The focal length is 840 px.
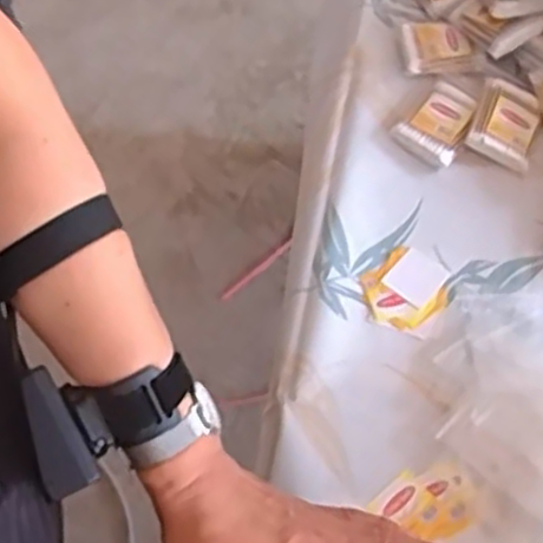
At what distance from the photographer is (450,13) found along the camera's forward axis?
77.4 centimetres

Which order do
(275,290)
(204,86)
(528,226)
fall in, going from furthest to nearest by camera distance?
1. (204,86)
2. (275,290)
3. (528,226)

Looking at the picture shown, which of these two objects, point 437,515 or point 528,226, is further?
point 528,226

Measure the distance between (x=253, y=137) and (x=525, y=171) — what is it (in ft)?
2.255

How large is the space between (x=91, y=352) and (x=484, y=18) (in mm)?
493

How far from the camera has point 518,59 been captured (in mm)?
744

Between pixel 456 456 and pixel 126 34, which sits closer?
pixel 456 456

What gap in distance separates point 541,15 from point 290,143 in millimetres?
657

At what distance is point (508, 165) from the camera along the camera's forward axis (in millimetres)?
716

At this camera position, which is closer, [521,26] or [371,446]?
[371,446]

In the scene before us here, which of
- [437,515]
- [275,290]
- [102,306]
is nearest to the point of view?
[102,306]

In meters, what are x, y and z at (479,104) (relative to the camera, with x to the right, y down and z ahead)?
(0.179, -0.143, 0.729)

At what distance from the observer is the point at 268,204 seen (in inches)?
50.59

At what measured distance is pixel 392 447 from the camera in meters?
0.603

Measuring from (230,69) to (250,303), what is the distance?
42.8 centimetres

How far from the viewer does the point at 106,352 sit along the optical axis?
0.441m

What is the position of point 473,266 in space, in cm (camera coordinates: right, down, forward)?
(16.1, -0.4, 67.2)

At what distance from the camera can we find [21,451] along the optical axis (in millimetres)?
462

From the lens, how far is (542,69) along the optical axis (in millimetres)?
738

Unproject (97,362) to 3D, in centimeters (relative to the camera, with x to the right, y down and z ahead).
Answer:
(-9.3, 4.9, 44.6)

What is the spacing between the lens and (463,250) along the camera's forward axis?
678 mm

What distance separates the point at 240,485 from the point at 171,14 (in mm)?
1132

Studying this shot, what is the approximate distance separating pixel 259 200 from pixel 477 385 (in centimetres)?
73.1
